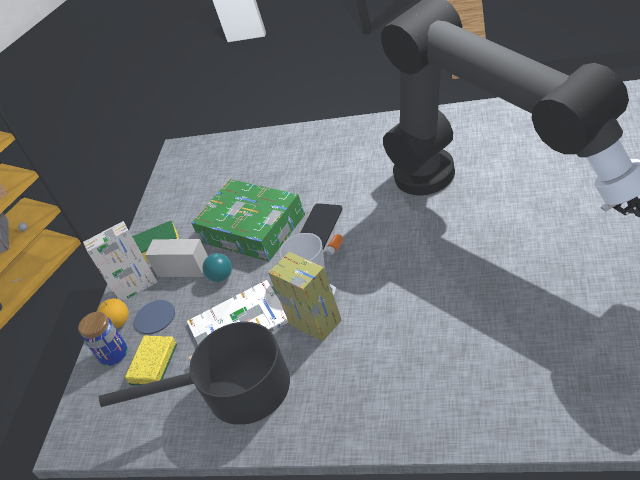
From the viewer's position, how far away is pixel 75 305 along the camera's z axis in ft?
9.035

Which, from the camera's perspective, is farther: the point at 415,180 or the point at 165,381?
the point at 415,180

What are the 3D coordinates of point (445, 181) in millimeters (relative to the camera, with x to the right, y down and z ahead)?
(282, -131, 1753)

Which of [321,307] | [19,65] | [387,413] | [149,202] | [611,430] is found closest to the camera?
[611,430]

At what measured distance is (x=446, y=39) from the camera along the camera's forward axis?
1.422 meters

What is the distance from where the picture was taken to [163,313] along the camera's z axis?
5.544ft

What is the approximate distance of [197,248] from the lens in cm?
171.9

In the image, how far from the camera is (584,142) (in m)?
1.252

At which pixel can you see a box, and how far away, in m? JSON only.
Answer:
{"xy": [120, 261], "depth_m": 1.691}

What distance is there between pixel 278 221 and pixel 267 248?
6.6 cm

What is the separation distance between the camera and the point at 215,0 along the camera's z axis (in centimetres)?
369.6

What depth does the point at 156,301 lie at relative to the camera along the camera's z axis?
1.721 m

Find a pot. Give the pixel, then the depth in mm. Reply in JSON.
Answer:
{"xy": [228, 373], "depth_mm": 1530}

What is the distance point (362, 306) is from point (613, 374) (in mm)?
490

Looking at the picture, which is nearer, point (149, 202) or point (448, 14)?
point (448, 14)

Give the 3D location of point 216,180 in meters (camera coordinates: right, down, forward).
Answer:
(-0.264, -0.152, 1.990)

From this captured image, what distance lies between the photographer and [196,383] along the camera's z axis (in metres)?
1.438

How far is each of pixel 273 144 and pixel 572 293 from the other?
897 mm

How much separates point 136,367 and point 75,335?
1.177m
